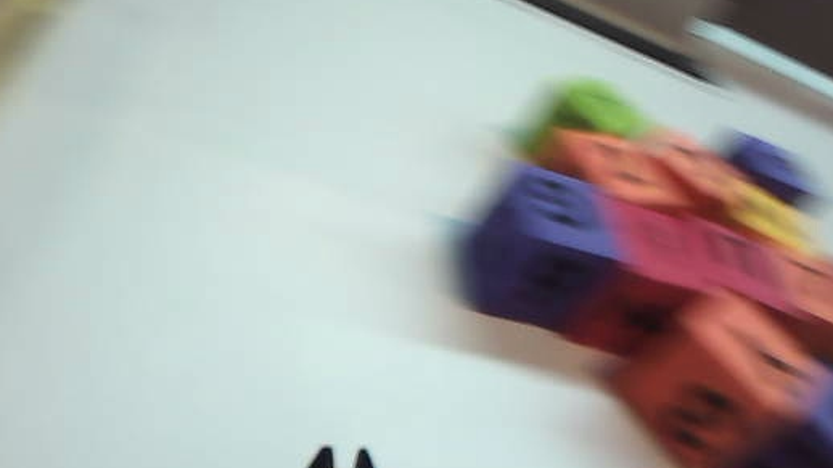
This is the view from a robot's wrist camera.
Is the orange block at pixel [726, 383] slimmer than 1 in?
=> No.
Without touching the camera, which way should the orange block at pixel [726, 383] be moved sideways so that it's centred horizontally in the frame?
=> Left.
